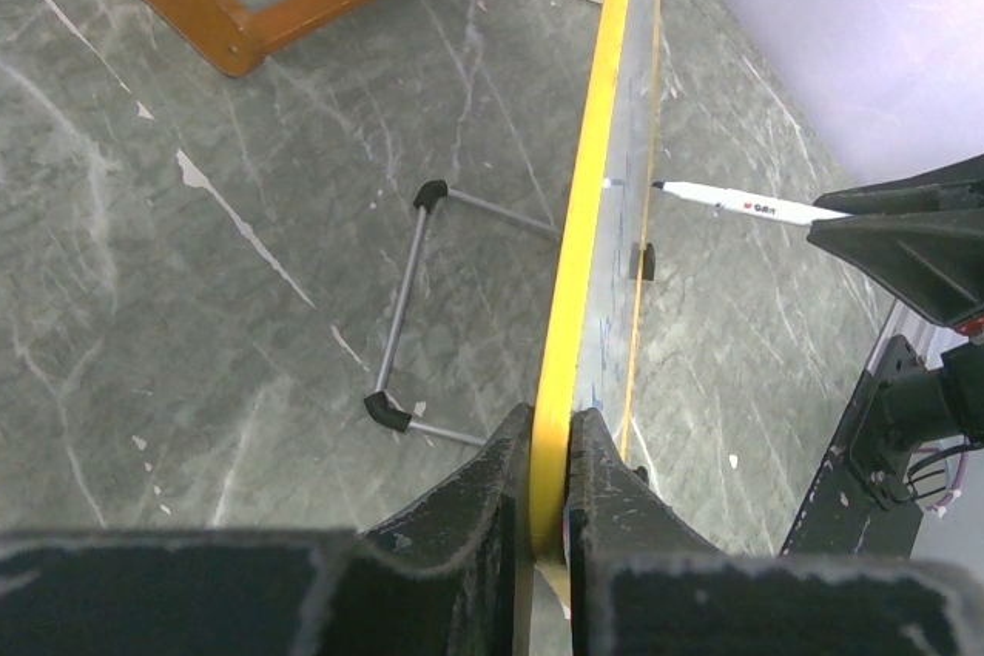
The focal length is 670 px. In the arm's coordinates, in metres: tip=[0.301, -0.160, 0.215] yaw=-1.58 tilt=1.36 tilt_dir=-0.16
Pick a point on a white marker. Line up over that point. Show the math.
White marker: pixel (784, 212)
Where the gripper would land: (314, 532)
Gap right in the image ≈ 0.145 m
Gap up in the image ≈ 0.136 m
Image right, in the arm's axes = (cos(yaw), sin(yaw)) = (cos(-1.58), sin(-1.58)) = (-0.009, -1.000)
Image up, in the arm's axes = (-sin(yaw), cos(yaw)) = (1.000, -0.009)
Move = gap right · image right + gap up · image up = 0.145 · (-0.009, -1.000) + 0.136 · (1.000, -0.009) = (0.135, -0.146) m
Target = tip + move = (0.301, -0.160) + (0.135, -0.146) = (0.436, -0.306) m
Length of the move = √(0.135² + (-0.146)²) = 0.199 m
Lined up to begin with (within 0.02 m)? 0.199 ≥ 0.02, so no
